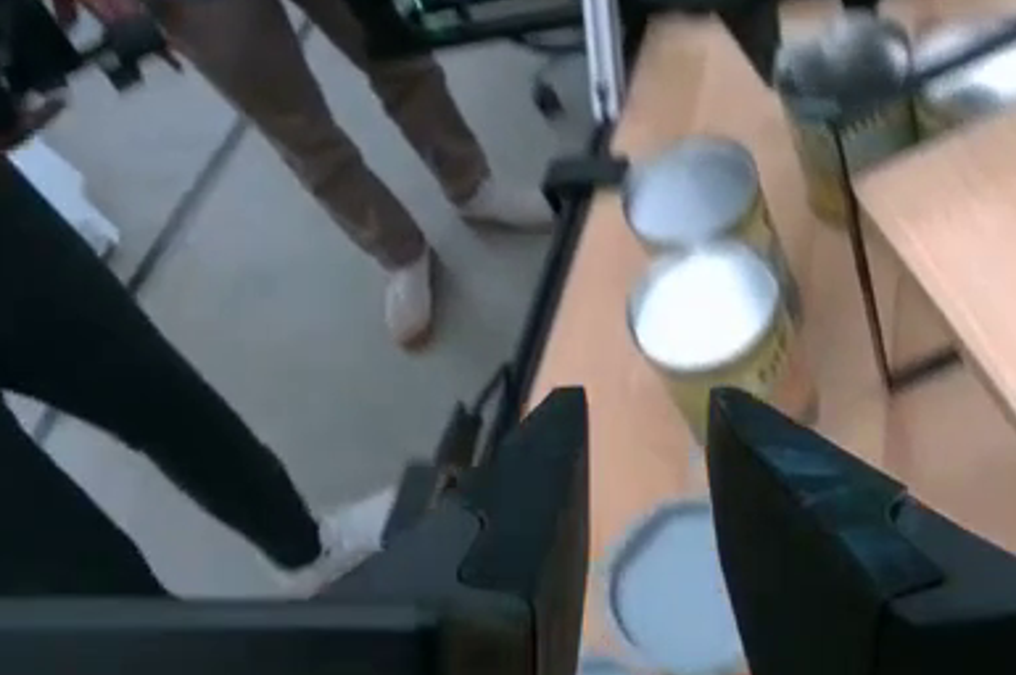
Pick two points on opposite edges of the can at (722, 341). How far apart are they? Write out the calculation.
Physical size ≈ 6.1 cm
Endpoints: (653, 365), (791, 319)
Apparent size = √((791 − 653)² + (365 − 319)²) = 145 px
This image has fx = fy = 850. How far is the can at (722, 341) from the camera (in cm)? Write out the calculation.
Depth = focal length × physical size ÷ apparent size = 850 × 6.1 ÷ 145 = 35.8 cm
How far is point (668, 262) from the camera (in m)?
0.385
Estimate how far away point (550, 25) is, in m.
0.718
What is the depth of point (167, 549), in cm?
161.8
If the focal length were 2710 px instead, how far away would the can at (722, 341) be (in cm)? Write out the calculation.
Depth = focal length × physical size ÷ apparent size = 2710 × 6.1 ÷ 145 = 114.0 cm
